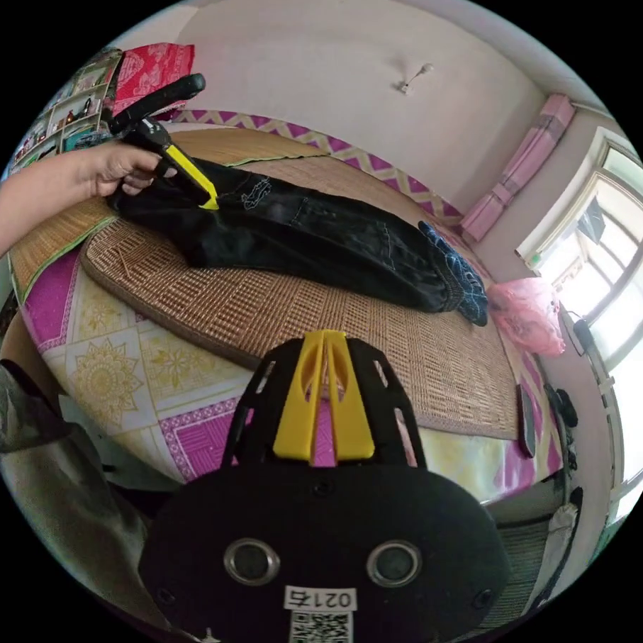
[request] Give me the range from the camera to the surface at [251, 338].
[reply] 334 mm or so.
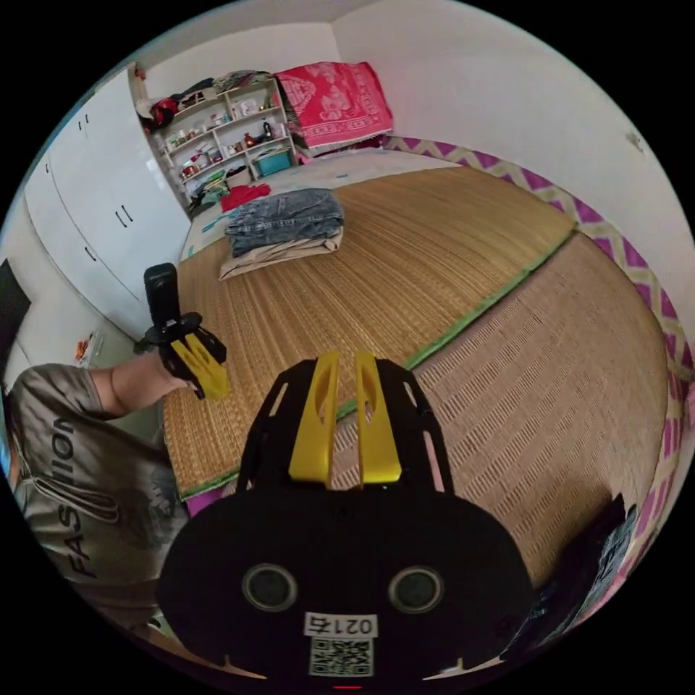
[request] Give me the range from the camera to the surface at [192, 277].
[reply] 1021 mm or so.
